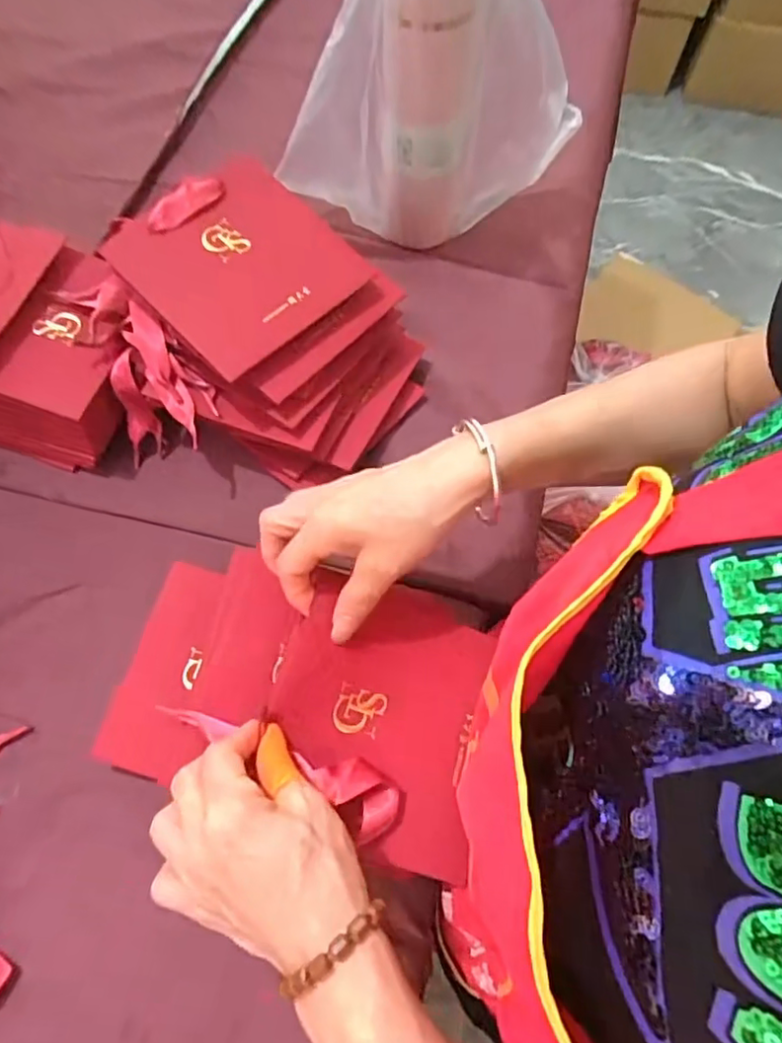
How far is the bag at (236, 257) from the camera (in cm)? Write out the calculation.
Edges: (191, 180), (324, 317)
True size ≈ 13.4 cm
Size in the image = √((324 - 191)² + (317 - 180)²) = 191 px
Focal length ≈ 600 px
Depth = focal length · true size / size in the image = 600 · 13.4 / 191 = 42.1 cm
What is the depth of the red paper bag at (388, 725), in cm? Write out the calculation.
Edges: (428, 594), (392, 864)
True size ≈ 15.9 cm
Size in the image = √((428 - 392)² + (864 - 594)²) = 272 px
Depth = focal length · true size / size in the image = 600 · 15.9 / 272 = 35.1 cm
